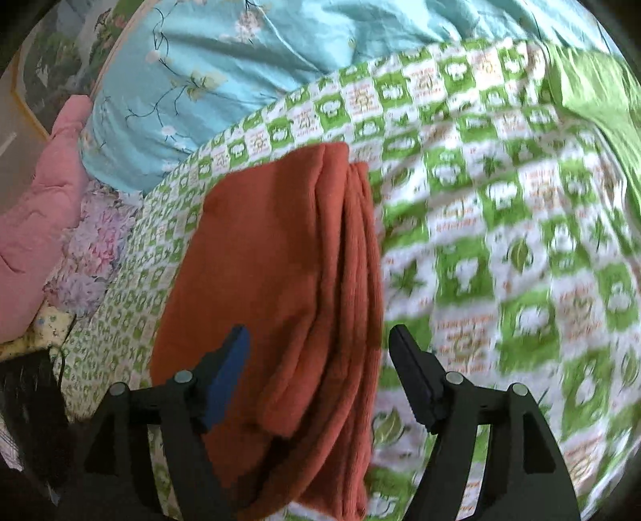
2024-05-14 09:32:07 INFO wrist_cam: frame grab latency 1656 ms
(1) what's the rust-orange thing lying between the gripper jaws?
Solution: It's a folded piece of soft, fleecy fabric.
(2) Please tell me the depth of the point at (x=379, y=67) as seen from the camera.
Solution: 9 inches.
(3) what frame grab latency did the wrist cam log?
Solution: The logged frame grab latency is 1656 ms.
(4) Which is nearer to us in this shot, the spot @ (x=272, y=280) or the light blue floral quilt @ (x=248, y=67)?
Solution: The spot @ (x=272, y=280).
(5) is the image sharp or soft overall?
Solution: A bit soft, but readable.
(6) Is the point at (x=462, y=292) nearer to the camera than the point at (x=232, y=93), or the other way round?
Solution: The point at (x=462, y=292).
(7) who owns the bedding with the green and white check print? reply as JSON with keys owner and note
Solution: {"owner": null, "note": "can't tell from the photo"}
